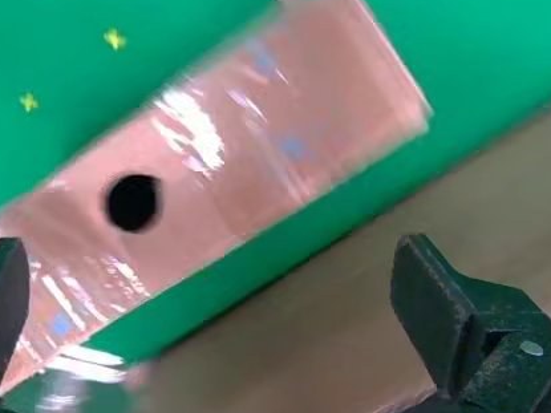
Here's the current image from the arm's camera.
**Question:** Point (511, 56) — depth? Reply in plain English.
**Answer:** About 36.9 centimeters from the camera.

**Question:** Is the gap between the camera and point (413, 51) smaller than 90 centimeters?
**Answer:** Yep

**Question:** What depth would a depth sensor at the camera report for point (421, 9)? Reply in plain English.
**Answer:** 35.5 centimeters from the camera.

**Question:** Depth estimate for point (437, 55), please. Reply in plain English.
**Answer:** Depth: 36.4 centimeters.

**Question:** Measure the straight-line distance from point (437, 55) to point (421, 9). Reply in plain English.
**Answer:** About 2.8 centimeters.

